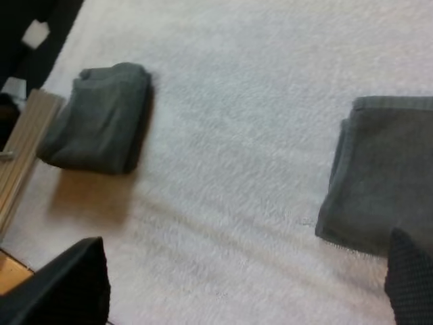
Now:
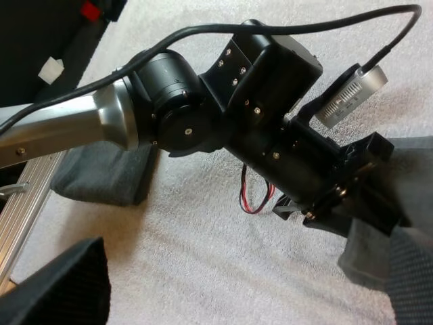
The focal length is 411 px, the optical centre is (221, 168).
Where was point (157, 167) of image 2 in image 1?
[146, 135]
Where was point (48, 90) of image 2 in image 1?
[33, 55]
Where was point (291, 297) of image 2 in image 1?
[284, 265]
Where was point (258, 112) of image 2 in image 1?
moved
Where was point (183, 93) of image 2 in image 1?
moved
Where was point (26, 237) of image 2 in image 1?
[15, 206]
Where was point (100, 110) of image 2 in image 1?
moved
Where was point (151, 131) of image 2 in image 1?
moved
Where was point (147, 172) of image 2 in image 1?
[136, 140]
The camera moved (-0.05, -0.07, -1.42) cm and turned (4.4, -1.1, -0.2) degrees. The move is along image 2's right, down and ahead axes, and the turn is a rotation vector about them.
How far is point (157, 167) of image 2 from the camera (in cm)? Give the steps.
Match in image 1: (146, 135)
Lens distortion: small
With the camera's turn undone = (146, 135) rotated by (-4.4, 1.1, 0.2) degrees = (154, 166)
Disparity in x = 154 - 157 = -3 px, too small to triangulate
Depth by eye: about 60.0 cm
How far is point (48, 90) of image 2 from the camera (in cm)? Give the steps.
Match in image 1: (33, 55)
Lens distortion: small
With the camera's turn undone = (33, 55) rotated by (-4.4, 1.1, 0.2) degrees = (46, 88)
Disparity in x = 46 - 48 = -2 px, too small to triangulate
Depth by eye: about 118.3 cm
